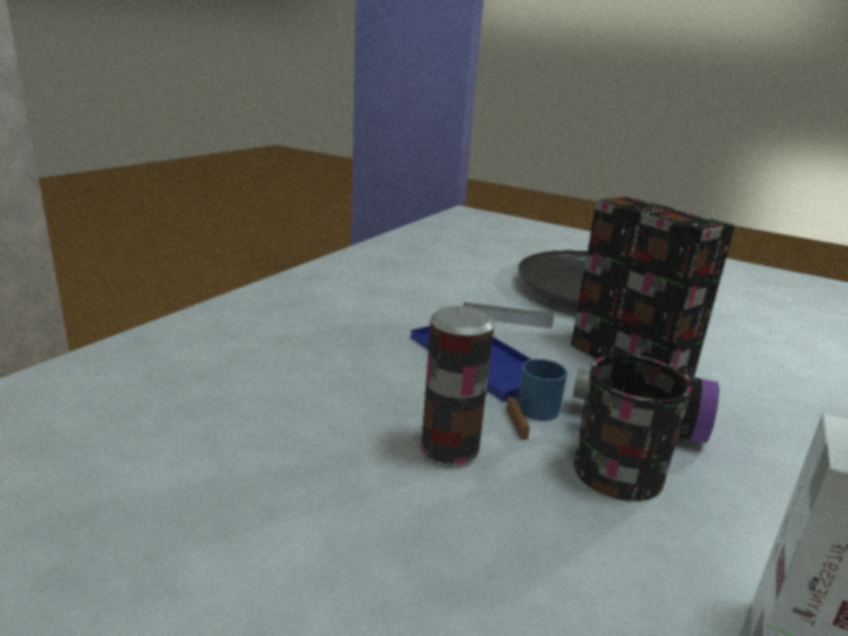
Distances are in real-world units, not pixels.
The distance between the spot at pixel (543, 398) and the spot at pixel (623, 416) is 127 mm.
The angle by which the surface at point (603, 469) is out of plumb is 1°.
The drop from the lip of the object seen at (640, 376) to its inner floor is 95 mm.
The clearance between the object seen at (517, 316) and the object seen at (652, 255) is 49 mm.
